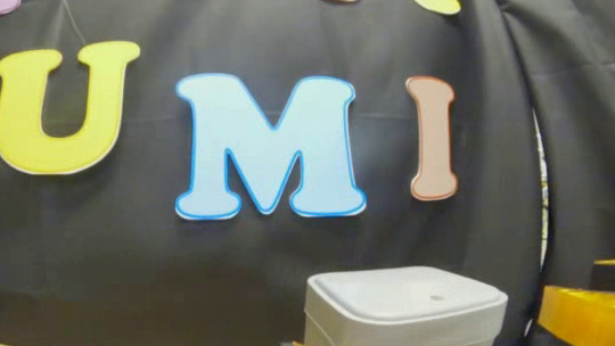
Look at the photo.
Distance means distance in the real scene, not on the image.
Now find how far the spot at pixel column 396, row 328 is from the spot at pixel column 43, row 331.
726 mm

is the spot at pixel column 278, row 95 more distant from the lens than the spot at pixel column 396, row 328
Yes or no?
Yes

300 mm: is the spot at pixel column 5, row 71 farther than that from the camera? Yes or no?
Yes

Report the point-to-point distance between the spot at pixel column 103, row 336 and the spot at pixel column 308, row 182.
575 mm

Determine whether the spot at pixel column 432, row 170 is positioned at a distance of less than 400 mm from the camera. Yes or no?
No

Please tell me the depth of the spot at pixel column 43, row 331 as seen from the camera.
562 mm

Report the point-to-point distance between the spot at pixel column 5, row 71 and the spot at pixel column 278, row 95.
613 mm

the depth at the spot at pixel column 103, row 336?
608 mm

